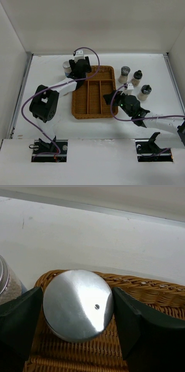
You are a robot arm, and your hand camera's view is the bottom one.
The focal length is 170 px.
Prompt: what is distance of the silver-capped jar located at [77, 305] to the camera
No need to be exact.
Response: 13 cm

